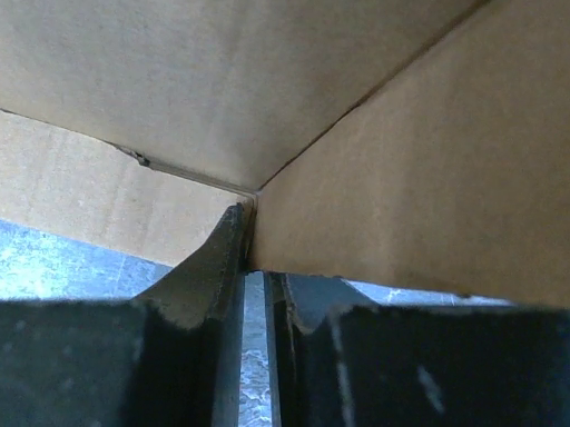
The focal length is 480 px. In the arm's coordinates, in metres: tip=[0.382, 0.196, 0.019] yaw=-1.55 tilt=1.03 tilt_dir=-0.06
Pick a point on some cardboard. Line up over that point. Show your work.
Cardboard: pixel (521, 179)
Where the gripper would land: (253, 215)
Error right in the picture: about 0.014 m
Error up in the picture: about 0.000 m
Picture right, in the arm's axes = (cos(yaw), sin(yaw)) = (cos(-1.55), sin(-1.55)) = (0.021, -1.000)
Picture up, in the arm's axes = (-sin(yaw), cos(yaw)) = (1.000, 0.021)
Move = error right * picture right + error up * picture up = 0.014 * (0.021, -1.000) + 0.000 * (1.000, 0.021) = (0.000, -0.014) m
New position = tip + move = (0.382, 0.196) + (0.000, -0.014) = (0.382, 0.182) m
Distance to move = sqrt(0.000^2 + (-0.014)^2) = 0.014 m
Lined up before moving (within 0.02 m)? 0.014 < 0.02, so yes
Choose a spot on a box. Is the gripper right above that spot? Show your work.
Box: pixel (422, 68)
Where the gripper would land: (253, 215)
Error right in the picture: about 0.014 m
Error up in the picture: about 0.019 m
Picture right, in the arm's axes = (cos(yaw), sin(yaw)) = (cos(-1.55), sin(-1.55)) = (0.021, -1.000)
Picture up, in the arm's axes = (-sin(yaw), cos(yaw)) = (1.000, 0.021)
Move = error right * picture right + error up * picture up = 0.014 * (0.021, -1.000) + 0.019 * (1.000, 0.021) = (0.019, -0.014) m
New position = tip + move = (0.382, 0.196) + (0.019, -0.014) = (0.401, 0.182) m
Distance to move = sqrt(0.019^2 + (-0.014)^2) = 0.024 m
Lined up (within 0.02 m)? 0.024 >= 0.02, so no
